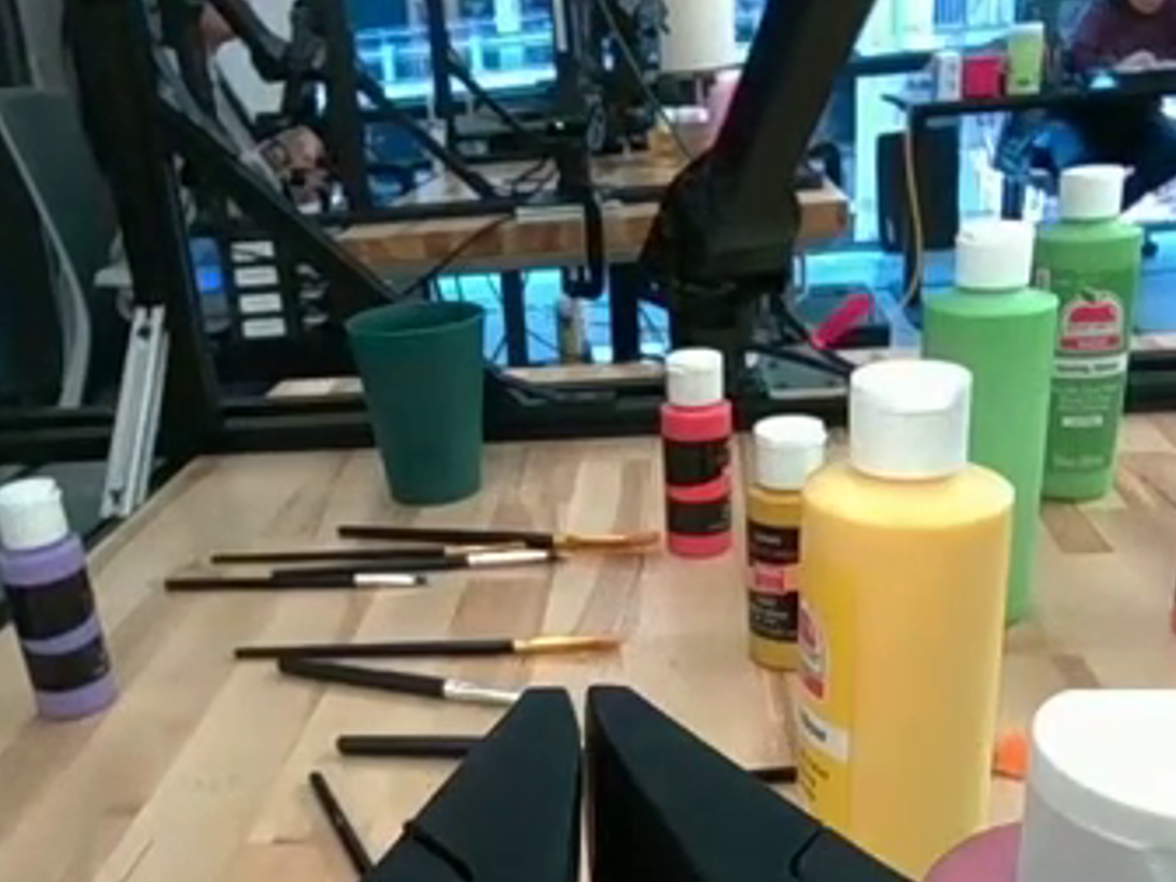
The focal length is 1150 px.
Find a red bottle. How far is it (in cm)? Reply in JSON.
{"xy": [694, 414], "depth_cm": 54.6}
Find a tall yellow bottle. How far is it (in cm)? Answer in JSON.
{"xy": [904, 523], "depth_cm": 25.8}
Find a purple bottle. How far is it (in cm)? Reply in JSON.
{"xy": [43, 554], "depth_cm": 45.7}
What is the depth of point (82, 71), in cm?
69.9
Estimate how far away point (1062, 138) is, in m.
3.669
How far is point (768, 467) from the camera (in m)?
0.437
